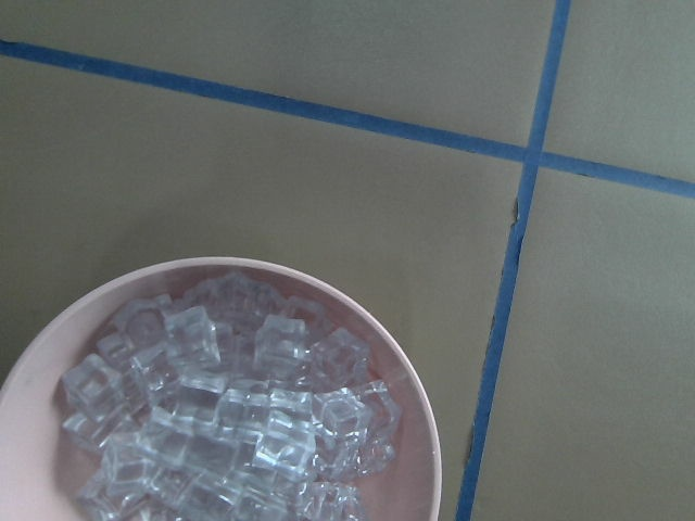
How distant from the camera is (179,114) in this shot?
318mm

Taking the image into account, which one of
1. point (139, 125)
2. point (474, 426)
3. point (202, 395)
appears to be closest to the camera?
point (202, 395)

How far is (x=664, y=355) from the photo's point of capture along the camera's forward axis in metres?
0.35

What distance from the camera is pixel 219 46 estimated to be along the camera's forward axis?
0.32m

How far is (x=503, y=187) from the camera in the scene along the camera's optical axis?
335 millimetres

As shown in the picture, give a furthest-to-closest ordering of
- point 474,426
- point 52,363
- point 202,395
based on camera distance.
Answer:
point 474,426
point 202,395
point 52,363

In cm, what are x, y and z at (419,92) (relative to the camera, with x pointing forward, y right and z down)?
(32.8, 4.7, -10.9)

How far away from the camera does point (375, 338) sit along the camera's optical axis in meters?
0.27

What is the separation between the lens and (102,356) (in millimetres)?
264

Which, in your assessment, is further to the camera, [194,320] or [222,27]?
[222,27]

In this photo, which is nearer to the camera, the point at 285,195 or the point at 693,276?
the point at 285,195

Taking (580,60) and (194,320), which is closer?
(194,320)

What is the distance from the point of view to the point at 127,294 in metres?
0.25

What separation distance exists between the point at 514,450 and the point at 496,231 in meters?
0.15

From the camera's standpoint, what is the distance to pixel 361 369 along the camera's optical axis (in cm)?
26.9

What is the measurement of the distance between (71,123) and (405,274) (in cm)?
23.4

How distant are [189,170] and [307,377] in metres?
0.15

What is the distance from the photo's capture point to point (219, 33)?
0.32m

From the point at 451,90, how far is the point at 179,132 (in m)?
0.18

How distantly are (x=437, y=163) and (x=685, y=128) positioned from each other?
175mm

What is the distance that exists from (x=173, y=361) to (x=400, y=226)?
162 mm

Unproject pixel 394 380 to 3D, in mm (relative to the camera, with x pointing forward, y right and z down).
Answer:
(271, 25, 66)

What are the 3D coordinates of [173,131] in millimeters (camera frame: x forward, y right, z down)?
(319, -111, -81)
